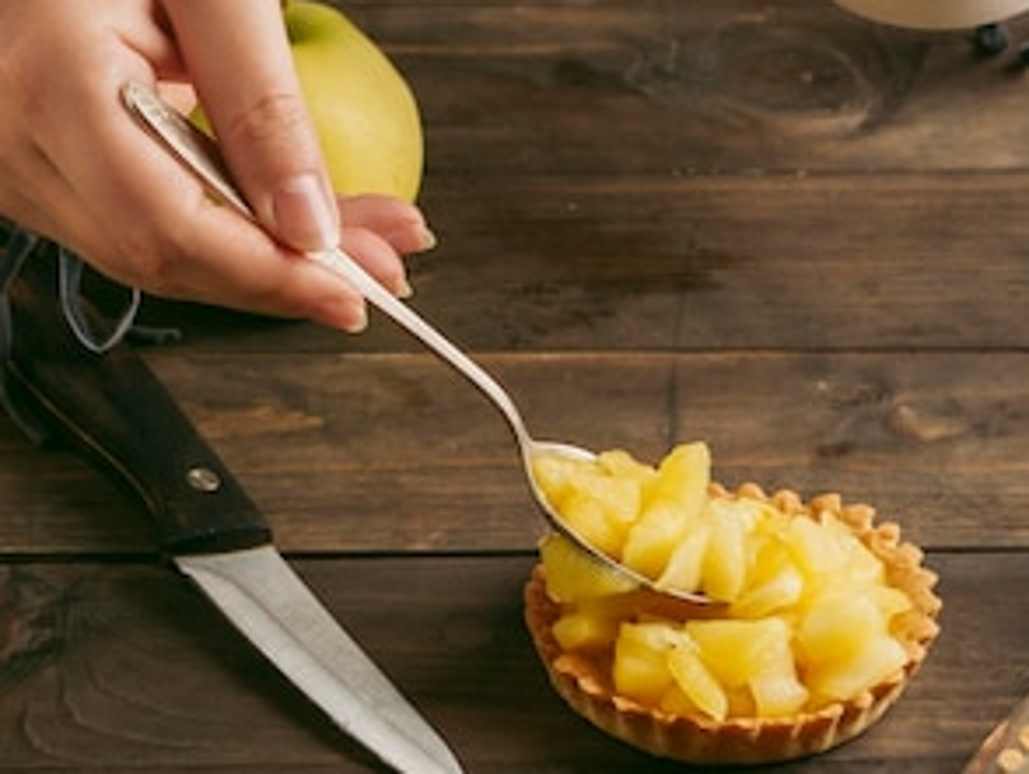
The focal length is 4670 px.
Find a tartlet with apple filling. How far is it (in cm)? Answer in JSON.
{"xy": [750, 621], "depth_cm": 100.4}
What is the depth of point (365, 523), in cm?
105.7
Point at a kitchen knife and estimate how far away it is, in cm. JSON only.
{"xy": [183, 499], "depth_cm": 105.0}
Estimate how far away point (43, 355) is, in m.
1.088
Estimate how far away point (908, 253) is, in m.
1.124
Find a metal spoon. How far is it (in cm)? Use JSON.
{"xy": [390, 306], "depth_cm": 100.8}
